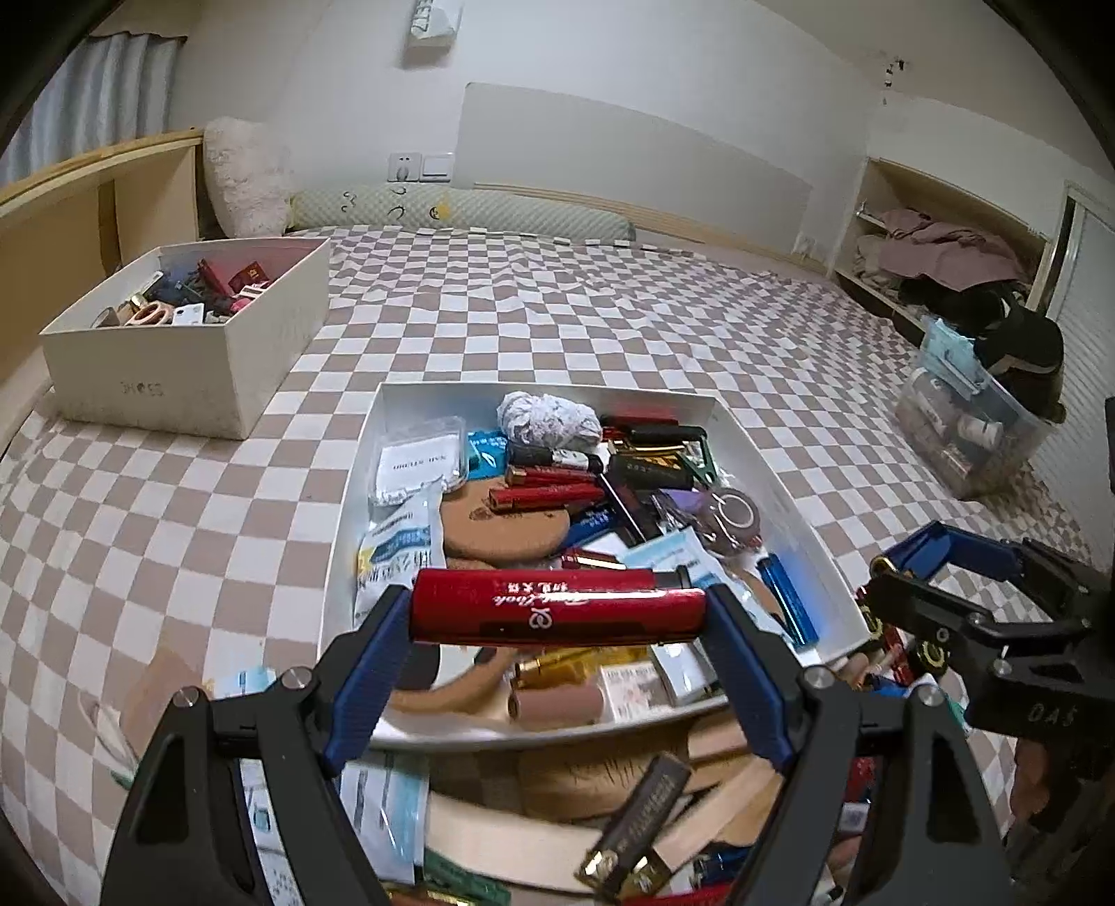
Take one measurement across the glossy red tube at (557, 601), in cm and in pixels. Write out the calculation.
True span ≈ 2.1 cm
Edge pixels: (557, 570), (557, 645)
Span in pixels = 645 − 570 = 75 px
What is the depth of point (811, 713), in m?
0.063
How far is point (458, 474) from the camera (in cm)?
28.2
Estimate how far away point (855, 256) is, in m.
1.211
